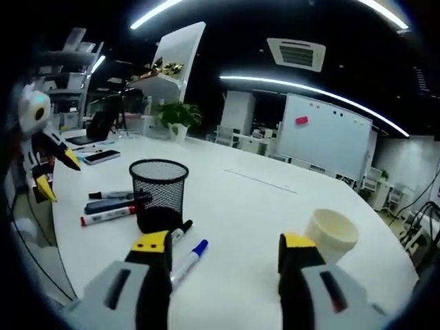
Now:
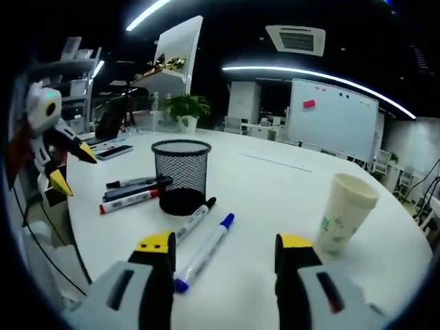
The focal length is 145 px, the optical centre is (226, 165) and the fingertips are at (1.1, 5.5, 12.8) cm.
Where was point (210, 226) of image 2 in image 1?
[183, 250]
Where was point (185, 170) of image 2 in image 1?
[161, 192]
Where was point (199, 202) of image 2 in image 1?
[175, 224]
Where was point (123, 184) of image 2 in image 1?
[104, 196]
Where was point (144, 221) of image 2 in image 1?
[122, 237]
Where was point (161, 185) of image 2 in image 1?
[140, 202]
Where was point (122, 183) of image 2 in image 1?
[104, 194]
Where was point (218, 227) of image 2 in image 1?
[190, 254]
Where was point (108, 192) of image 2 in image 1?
[90, 204]
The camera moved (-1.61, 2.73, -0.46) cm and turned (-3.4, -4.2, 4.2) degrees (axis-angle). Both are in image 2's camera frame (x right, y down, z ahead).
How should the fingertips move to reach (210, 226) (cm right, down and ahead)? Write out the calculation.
Match in image 1: (183, 250)
Lens distortion: too large to triangulate
Depth by eye ≈ 18.5 cm
Right of the camera ≈ -2.2 cm
Down from the camera ≈ 8.4 cm
From the fingertips = (right, down, depth) - fingertips = (-2.2, 8.4, 18.5) - (1.1, 5.5, 12.8) = (-3.3, 2.9, 5.7) cm
If I closed now, would that point be between the fingertips? no
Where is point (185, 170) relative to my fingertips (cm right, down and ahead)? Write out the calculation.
Match in image 1: (161, 192)
Lens distortion: too large to triangulate
Depth by eye ≈ 17.6 cm
Right of the camera = (x - centre x) · depth / focal length = (185 - 226) · 17.6 / 145 = -5.0 cm
Down from the camera = (y - centre y) · depth / focal length = (170 - 165) · 17.6 / 145 = 0.6 cm
From the fingertips = (right, down, depth) - fingertips = (-5.0, 0.6, 17.6) - (1.1, 5.5, 12.8) = (-6.1, -4.9, 4.8) cm
If I closed now, would that point be between the fingertips? no
